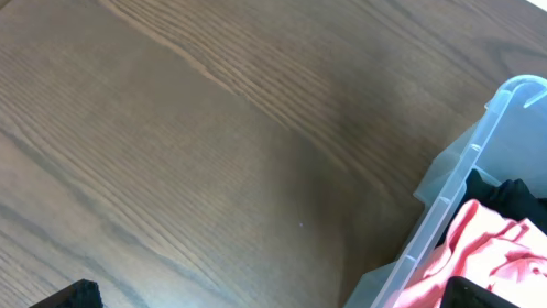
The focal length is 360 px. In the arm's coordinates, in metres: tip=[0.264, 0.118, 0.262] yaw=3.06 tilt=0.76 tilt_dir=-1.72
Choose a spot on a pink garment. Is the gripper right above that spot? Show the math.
Pink garment: at (482, 246)
Going straight down, the gripper lands at: (241, 286)
Gap right in the picture ≈ 0.169 m
Gap up in the picture ≈ 0.029 m
Picture right, in the arm's axes = (cos(yaw), sin(yaw)) = (cos(3.06), sin(3.06)) = (-0.997, 0.082)
Picture up, in the arm's axes = (-sin(yaw), cos(yaw)) = (-0.082, -0.997)
Move = gap right * picture right + gap up * picture up = 0.169 * (-0.997, 0.082) + 0.029 * (-0.082, -0.997) = (-0.171, -0.015) m
Target = tip + move = (0.264, 0.118) + (-0.171, -0.015) = (0.093, 0.103) m
Distance to move = sqrt((-0.171)^2 + (-0.015)^2) = 0.172 m
Lined up (within 0.02 m)? 0.172 >= 0.02, so no
